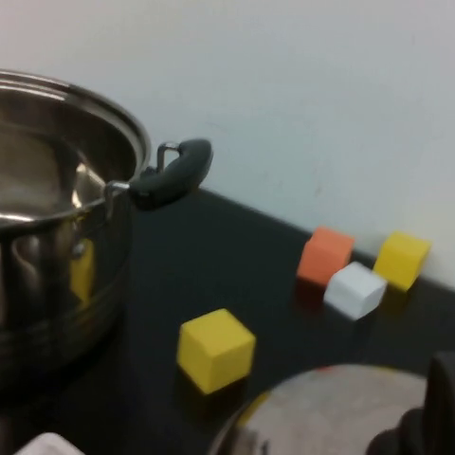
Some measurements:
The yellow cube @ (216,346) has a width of 5.2 centimetres.
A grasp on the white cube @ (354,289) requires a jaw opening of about 4.6 centimetres.
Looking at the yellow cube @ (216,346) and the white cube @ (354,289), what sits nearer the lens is the yellow cube.
